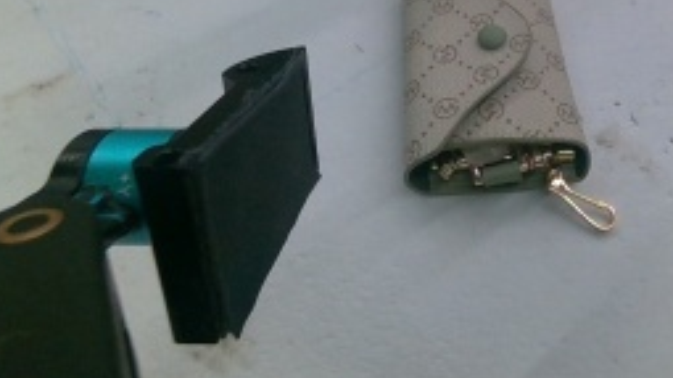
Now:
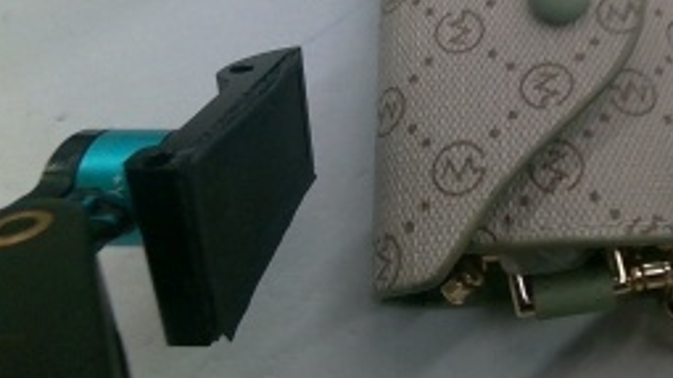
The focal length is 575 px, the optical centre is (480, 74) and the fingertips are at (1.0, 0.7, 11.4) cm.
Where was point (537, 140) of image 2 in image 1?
[481, 95]
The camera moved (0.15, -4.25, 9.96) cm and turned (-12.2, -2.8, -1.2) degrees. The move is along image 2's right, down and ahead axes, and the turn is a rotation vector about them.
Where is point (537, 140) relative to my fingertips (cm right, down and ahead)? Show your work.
Match in image 1: (481, 95)
Lens distortion: small
Without the rotation = (481, 95) rotated by (12.2, 2.8, 1.2) degrees = (510, -28)
Shift in y = -28 - 140 = -168 px
Pixels from centre = -28 - 74 = -102 px
Depth = (focal length * move down - pixels from centre * move ahead) / shift = (575 * (-4.25) - (-102) * 9.96) / (-168) = (-2443.75 - (-1015.92)) / (-168) = -1427.83 / (-168) = 8.5 cm
Right of the camera = (x - centre x) * depth / focal length = (537 - 480) * 8.5 / 575 = 0.8 cm
Down from the camera = (y - centre y) * depth / focal length = (140 - 74) * 8.5 / 575 = 1.0 cm
Offset = (right, down, depth) - fingertips = (0.8, 1.0, 8.5) - (1.0, 0.7, 11.4) = (-0.2, 0.3, -2.9) cm
Would the fingertips close on that exact spot? maybe
